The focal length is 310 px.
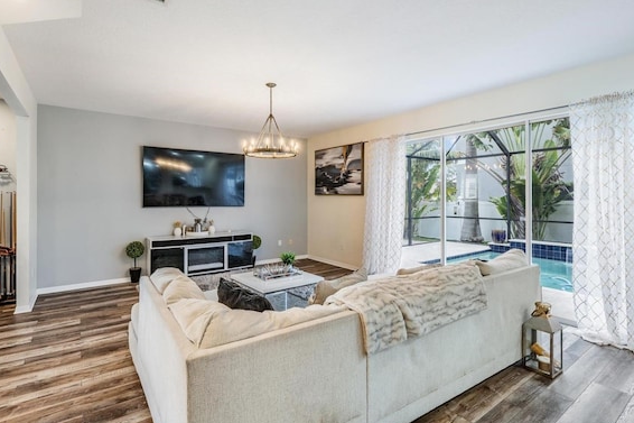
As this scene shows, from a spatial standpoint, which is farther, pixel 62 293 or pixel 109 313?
pixel 62 293

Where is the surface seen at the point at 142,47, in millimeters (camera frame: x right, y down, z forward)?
(-1511, -1419, 2640)

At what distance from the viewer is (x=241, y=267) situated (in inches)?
216

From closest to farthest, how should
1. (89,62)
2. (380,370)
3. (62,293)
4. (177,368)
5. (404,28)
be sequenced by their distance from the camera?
(177,368), (380,370), (404,28), (89,62), (62,293)

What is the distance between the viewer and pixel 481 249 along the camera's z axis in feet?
14.9

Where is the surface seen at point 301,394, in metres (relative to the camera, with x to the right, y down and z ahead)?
(-0.07, 0.81, 1.42)

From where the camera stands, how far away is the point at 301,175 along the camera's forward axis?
22.0 ft

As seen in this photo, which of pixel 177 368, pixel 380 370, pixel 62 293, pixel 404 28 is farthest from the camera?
pixel 62 293

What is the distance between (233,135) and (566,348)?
547 centimetres

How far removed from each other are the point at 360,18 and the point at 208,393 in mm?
2440

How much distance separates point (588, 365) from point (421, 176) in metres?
3.00

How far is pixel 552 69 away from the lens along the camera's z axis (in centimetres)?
316

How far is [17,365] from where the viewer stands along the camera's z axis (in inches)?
98.3

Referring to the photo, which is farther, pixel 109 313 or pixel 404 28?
pixel 109 313

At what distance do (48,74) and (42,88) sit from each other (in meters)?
0.57

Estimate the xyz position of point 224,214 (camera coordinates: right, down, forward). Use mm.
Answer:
(-1716, 54, 5760)

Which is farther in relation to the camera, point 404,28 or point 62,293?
point 62,293

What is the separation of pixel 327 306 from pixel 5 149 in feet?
16.2

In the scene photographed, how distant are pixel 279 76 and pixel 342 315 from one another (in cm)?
264

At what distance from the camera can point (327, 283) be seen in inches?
84.0

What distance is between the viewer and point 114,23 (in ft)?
7.46

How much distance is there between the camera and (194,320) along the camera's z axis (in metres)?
1.38

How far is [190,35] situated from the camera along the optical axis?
96.2 inches
